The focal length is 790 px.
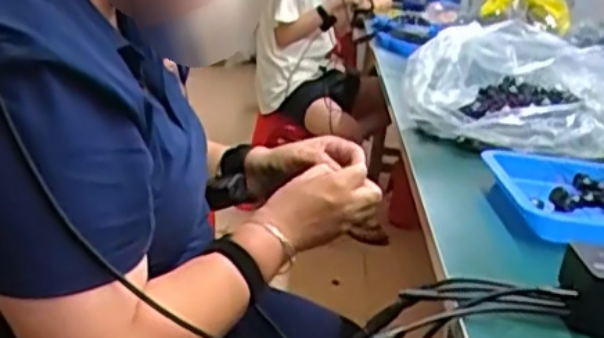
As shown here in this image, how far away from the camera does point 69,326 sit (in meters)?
0.661

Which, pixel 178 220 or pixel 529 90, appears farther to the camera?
pixel 529 90

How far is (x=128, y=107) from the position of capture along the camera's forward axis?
681mm

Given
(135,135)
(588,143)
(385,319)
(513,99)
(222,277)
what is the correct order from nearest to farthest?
(385,319) → (135,135) → (222,277) → (588,143) → (513,99)

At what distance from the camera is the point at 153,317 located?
0.689 meters

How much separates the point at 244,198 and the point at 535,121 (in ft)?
1.349

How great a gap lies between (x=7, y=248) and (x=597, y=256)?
46.6 cm

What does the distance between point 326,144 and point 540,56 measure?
1.431ft

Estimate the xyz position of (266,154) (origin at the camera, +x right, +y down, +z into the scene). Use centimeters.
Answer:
(-4.5, -1.8, 100.4)

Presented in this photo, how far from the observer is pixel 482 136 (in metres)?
1.115

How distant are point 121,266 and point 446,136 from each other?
62.5 cm

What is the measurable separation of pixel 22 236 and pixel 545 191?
1.858ft

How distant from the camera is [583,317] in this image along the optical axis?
22.54 inches

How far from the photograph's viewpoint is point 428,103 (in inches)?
44.59

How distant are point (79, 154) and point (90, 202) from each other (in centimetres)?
4.3

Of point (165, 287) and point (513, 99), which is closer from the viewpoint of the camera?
point (165, 287)

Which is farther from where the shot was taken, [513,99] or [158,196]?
[513,99]

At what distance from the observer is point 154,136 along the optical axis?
72.6 centimetres

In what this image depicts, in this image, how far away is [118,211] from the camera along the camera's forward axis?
681 mm

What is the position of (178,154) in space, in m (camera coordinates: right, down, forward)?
(-0.122, -0.014, 0.787)

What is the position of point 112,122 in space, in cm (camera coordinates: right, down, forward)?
(-16.1, -4.0, 68.2)

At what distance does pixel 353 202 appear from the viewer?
0.849 meters

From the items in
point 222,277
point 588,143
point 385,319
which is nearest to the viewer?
point 385,319
